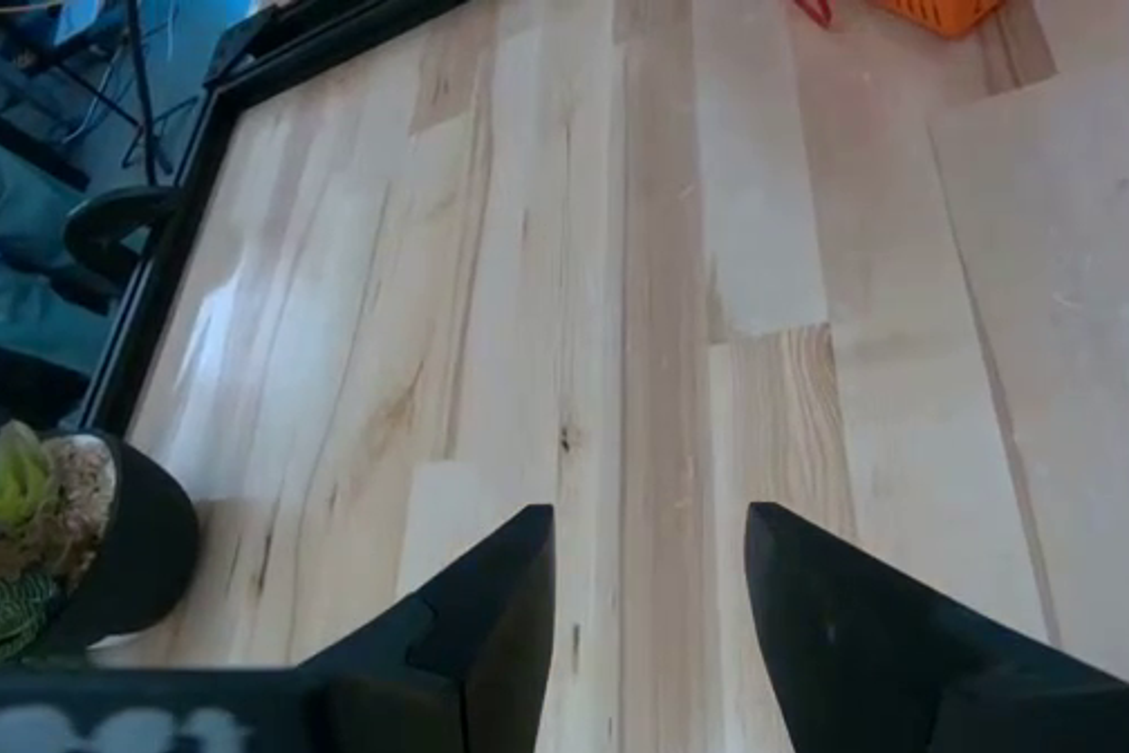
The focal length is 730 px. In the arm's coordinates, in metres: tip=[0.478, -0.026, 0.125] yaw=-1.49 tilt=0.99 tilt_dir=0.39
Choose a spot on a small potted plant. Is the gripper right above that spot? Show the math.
Small potted plant: pixel (54, 568)
Where the gripper would land: (817, 694)
Offset right in the picture ≈ -0.277 m
Offset up in the picture ≈ 0.061 m
Picture right, in the arm's axes = (cos(yaw), sin(yaw)) = (cos(-1.49), sin(-1.49)) = (0.081, -0.997)
Picture up, in the arm's axes = (-sin(yaw), cos(yaw)) = (0.997, 0.081)
Move = offset right × picture right + offset up × picture up = -0.277 × (0.081, -0.997) + 0.061 × (0.997, 0.081) = (0.038, 0.281) m
Target = tip + move = (0.478, -0.026) + (0.038, 0.281) = (0.516, 0.255) m
Distance to move = √(0.038² + 0.281²) = 0.284 m
Lined up (within 0.02 m)? 0.284 ≥ 0.02, so no
